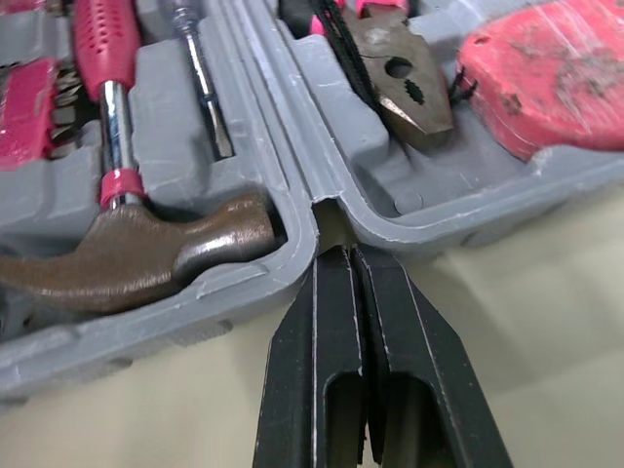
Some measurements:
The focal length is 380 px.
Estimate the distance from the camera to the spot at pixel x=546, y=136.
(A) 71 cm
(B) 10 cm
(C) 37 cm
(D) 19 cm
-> (B) 10 cm
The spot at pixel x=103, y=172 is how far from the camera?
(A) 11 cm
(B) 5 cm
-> (A) 11 cm
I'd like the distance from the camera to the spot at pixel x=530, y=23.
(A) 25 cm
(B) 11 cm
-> (B) 11 cm
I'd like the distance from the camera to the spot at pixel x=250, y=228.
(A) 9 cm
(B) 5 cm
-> (A) 9 cm
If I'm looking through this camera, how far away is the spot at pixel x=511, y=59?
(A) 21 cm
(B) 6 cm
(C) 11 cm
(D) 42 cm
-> (C) 11 cm
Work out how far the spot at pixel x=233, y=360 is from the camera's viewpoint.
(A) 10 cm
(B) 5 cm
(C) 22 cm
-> (A) 10 cm
